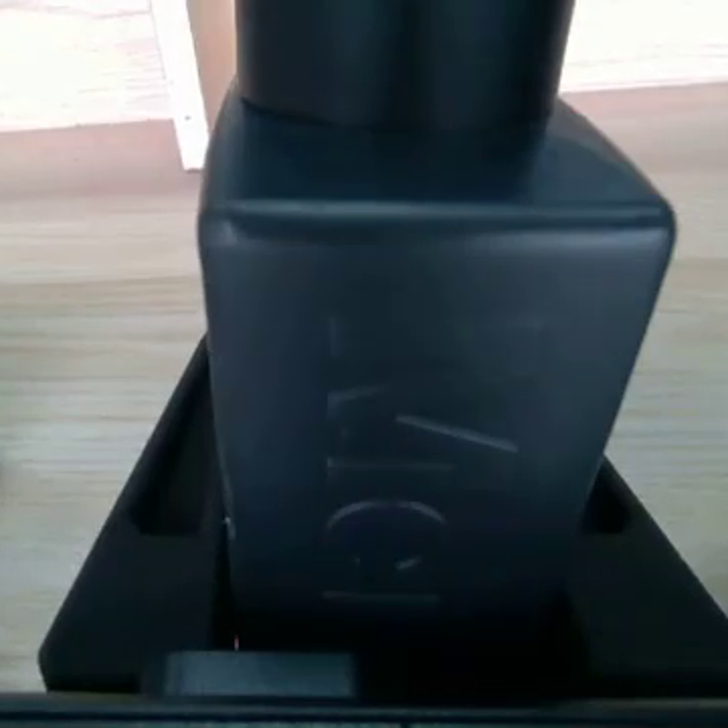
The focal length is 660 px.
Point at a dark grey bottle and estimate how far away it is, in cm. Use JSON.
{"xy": [439, 231], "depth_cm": 4.9}
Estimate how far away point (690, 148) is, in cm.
29.6
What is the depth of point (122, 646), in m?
0.065
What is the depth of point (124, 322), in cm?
23.4
